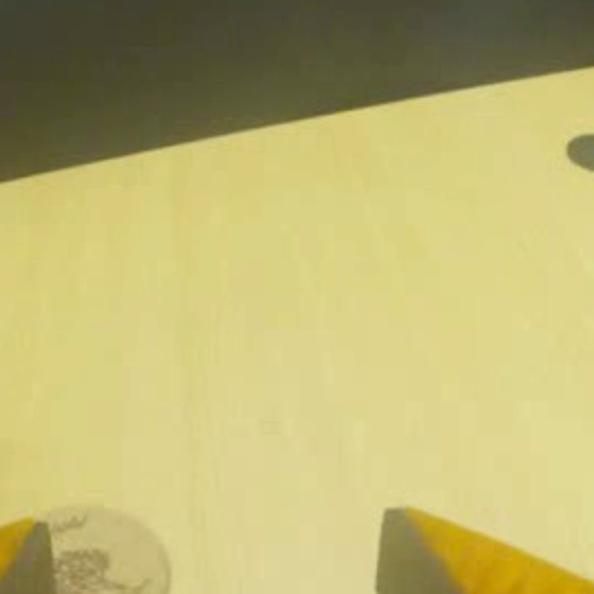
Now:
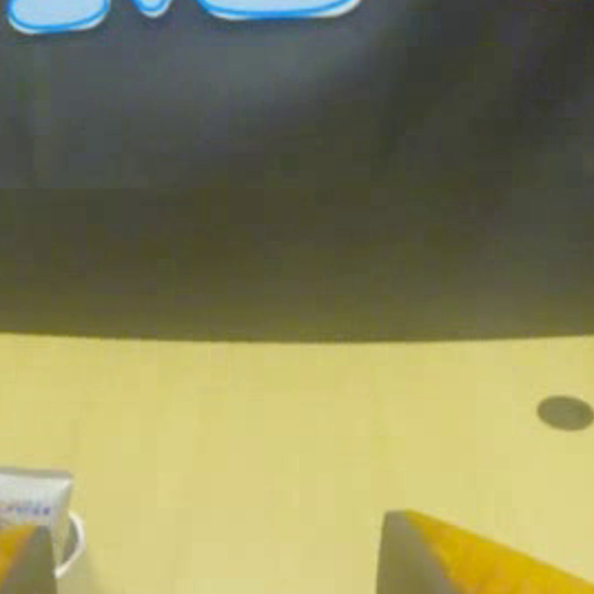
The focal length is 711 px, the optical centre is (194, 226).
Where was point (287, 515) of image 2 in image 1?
[326, 336]
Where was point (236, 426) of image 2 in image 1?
[224, 243]
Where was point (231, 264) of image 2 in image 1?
[161, 60]
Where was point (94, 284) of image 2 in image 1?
[7, 122]
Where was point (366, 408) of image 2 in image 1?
[372, 191]
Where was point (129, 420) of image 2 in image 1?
[93, 264]
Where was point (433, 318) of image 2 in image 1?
[411, 80]
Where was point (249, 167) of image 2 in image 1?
out of view
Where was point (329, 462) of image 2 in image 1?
[352, 261]
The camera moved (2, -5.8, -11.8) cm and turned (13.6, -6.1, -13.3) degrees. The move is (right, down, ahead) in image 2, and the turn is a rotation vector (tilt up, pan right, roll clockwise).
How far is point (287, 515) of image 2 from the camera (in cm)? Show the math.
Match in image 1: (326, 336)
Lens distortion: too large to triangulate
Estimated depth: about 47.7 cm
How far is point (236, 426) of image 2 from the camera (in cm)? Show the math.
Match in image 1: (224, 243)
Lens distortion: too large to triangulate
Estimated depth: about 58.8 cm
